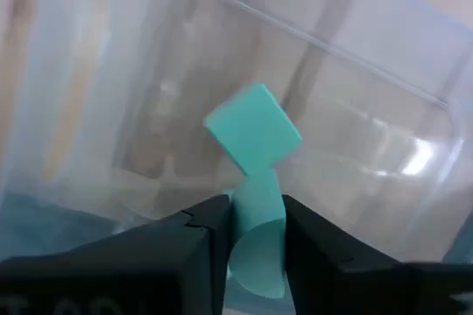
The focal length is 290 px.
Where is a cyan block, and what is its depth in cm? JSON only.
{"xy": [250, 125], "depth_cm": 11.5}
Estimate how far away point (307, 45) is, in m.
0.15
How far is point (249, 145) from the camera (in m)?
0.12
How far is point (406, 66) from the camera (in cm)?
16.1
